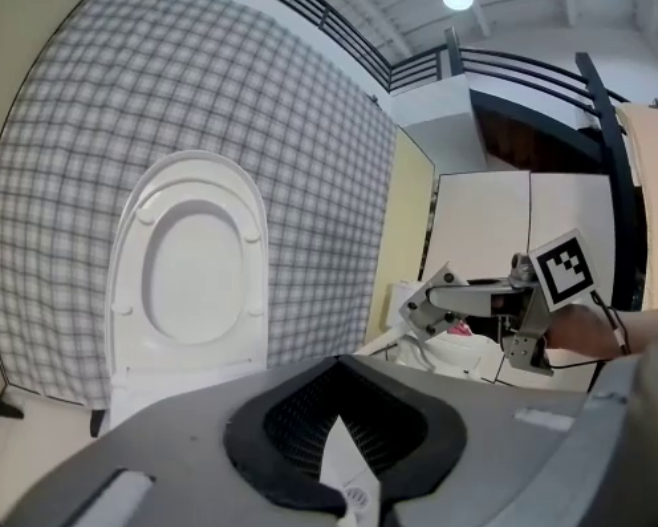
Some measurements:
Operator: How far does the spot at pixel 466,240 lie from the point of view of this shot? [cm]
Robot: Around 157.2 centimeters.
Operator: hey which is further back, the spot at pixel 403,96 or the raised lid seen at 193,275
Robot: The spot at pixel 403,96.
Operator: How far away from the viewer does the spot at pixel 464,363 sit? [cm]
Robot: Around 102.9 centimeters.
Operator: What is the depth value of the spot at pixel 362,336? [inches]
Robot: Around 52.0 inches.
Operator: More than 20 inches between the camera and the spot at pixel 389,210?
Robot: Yes.
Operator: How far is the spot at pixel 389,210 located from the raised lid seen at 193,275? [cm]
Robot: Around 118.2 centimeters.
